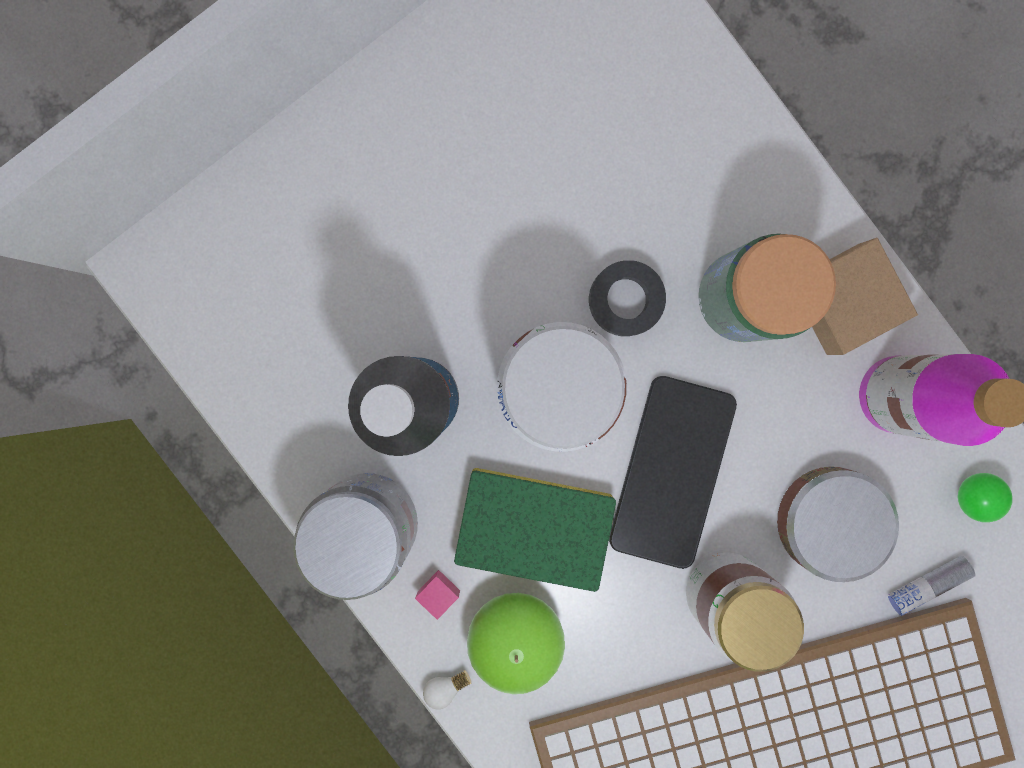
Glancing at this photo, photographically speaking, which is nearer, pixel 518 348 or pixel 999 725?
pixel 518 348

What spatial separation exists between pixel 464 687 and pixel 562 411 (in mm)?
270

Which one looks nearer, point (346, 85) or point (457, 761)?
point (346, 85)

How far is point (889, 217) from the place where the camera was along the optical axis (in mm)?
1463

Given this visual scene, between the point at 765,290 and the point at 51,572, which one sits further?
the point at 51,572

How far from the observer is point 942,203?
146.3 cm

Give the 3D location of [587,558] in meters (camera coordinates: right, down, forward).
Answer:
(0.057, 0.133, 0.726)

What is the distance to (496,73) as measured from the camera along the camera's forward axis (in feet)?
2.442

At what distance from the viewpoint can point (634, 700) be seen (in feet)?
2.431

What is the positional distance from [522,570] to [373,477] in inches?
5.25

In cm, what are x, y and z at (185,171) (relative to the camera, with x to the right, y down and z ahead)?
(-24.7, -16.1, 72.2)

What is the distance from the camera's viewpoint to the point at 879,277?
2.326 ft

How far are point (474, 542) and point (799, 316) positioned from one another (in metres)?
0.290

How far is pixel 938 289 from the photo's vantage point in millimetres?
1465

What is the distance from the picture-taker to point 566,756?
2.424 ft

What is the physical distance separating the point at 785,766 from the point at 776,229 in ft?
1.374

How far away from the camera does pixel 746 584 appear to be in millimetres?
654
